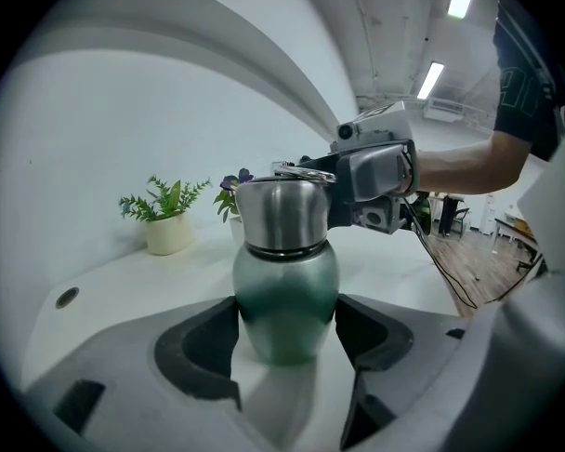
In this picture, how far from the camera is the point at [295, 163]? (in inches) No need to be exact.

35

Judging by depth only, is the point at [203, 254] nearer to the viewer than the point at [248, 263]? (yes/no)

no

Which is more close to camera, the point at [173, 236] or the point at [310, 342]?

point at [310, 342]

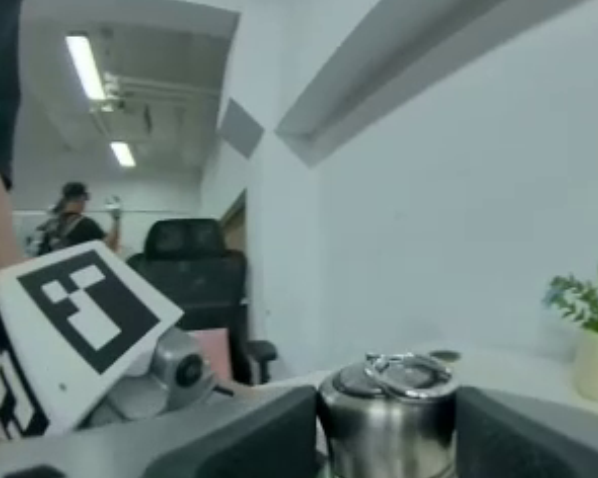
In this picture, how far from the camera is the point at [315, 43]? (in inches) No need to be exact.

34

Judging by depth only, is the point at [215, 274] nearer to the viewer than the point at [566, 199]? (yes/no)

no

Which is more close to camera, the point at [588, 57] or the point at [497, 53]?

point at [588, 57]

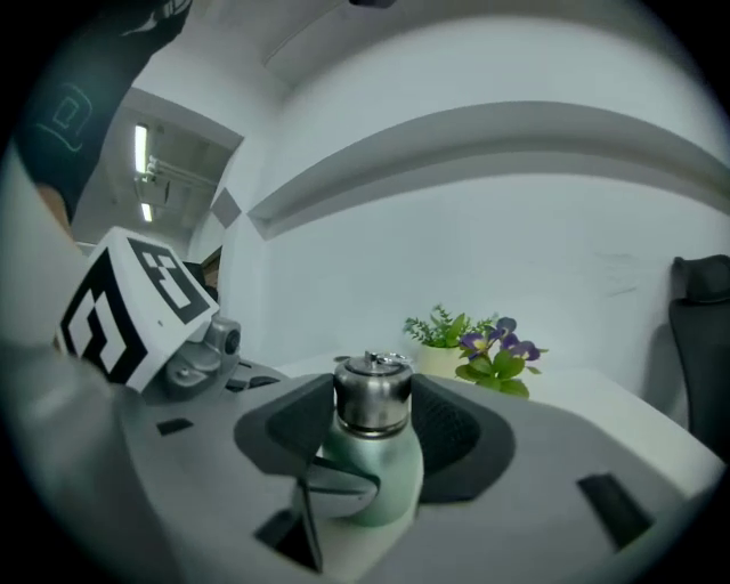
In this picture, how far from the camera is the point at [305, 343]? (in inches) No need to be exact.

30

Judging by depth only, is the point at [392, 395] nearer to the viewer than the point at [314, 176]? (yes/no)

yes

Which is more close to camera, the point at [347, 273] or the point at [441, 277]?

point at [441, 277]

